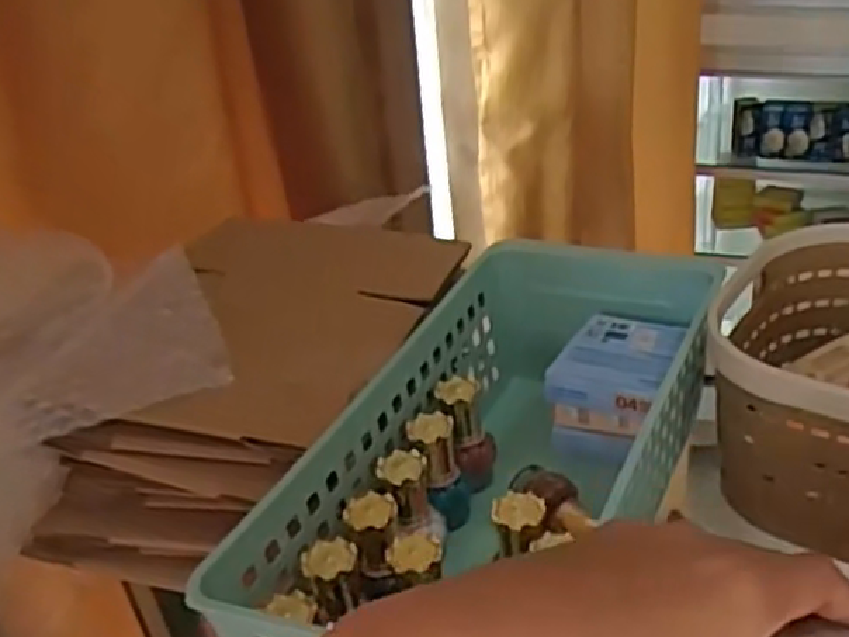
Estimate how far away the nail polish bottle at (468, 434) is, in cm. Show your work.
Edge pixels: (450, 377), (486, 487)
True span ≈ 5.9 cm
Span in pixels = √((486 - 450)² + (487 - 377)²) = 116 px
Focal length ≈ 970 px
Depth = focal length × true span / span in pixels = 970 × 5.9 / 116 = 49.3 cm
